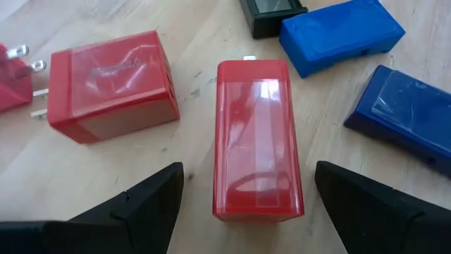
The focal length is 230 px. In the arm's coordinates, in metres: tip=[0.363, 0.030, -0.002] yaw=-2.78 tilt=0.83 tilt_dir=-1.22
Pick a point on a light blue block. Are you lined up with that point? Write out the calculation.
Light blue block: pixel (341, 35)
Where the gripper would land if lowered vertically: (248, 169)
Offset right in the image ≈ 0.056 m
Offset up in the image ≈ 0.074 m
Image right, in the arm's axes = (cos(yaw), sin(yaw)) = (cos(-2.78), sin(-2.78)) = (-0.935, -0.354)
Image up, in the arm's axes = (-sin(yaw), cos(yaw)) = (0.354, -0.935)
Move = offset right × image right + offset up × image up = 0.056 × (-0.935, -0.354) + 0.074 × (0.354, -0.935) = (-0.026, -0.089) m
New position = tip + move = (0.363, 0.030) + (-0.026, -0.089) = (0.337, -0.059) m
Distance to move = √((-0.026)² + (-0.089)²) = 0.093 m
Lined up (within 0.02 m)? 0.093 ≥ 0.02, so no
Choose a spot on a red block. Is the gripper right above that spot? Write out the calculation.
Red block: pixel (257, 137)
Where the gripper would land if lowered vertically: (248, 169)
Offset right in the image ≈ 0.000 m
Offset up in the image ≈ -0.001 m
Image right, in the arm's axes = (cos(yaw), sin(yaw)) = (cos(-2.78), sin(-2.78)) = (-0.935, -0.354)
Image up, in the arm's axes = (-sin(yaw), cos(yaw)) = (0.354, -0.935)
Move = offset right × image right + offset up × image up = 0.000 × (-0.935, -0.354) + (-0.001) × (0.354, -0.935) = (0.000, 0.001) m
New position = tip + move = (0.363, 0.030) + (0.000, 0.001) = (0.363, 0.031) m
Distance to move = √(0.000² + 0.001²) = 0.001 m
Lined up (within 0.02 m)? 0.001 < 0.02, so yes
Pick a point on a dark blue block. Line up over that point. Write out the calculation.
Dark blue block: pixel (408, 116)
Where the gripper would land if lowered vertically: (248, 169)
Offset right in the image ≈ 0.075 m
Offset up in the image ≈ 0.021 m
Image right, in the arm's axes = (cos(yaw), sin(yaw)) = (cos(-2.78), sin(-2.78)) = (-0.935, -0.354)
Image up, in the arm's axes = (-sin(yaw), cos(yaw)) = (0.354, -0.935)
Move = offset right × image right + offset up × image up = 0.075 × (-0.935, -0.354) + 0.021 × (0.354, -0.935) = (-0.063, -0.046) m
New position = tip + move = (0.363, 0.030) + (-0.063, -0.046) = (0.300, -0.016) m
Distance to move = √((-0.063)² + (-0.046)²) = 0.078 m
Already lined up (within 0.02 m)? 0.078 ≥ 0.02, so no
